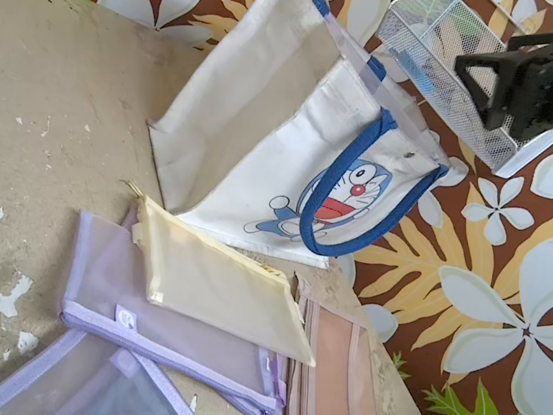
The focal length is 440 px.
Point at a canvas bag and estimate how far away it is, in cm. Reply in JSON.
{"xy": [290, 136], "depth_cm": 41.9}
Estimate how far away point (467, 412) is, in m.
0.70
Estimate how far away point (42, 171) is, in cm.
38.0
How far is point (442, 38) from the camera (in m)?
0.71
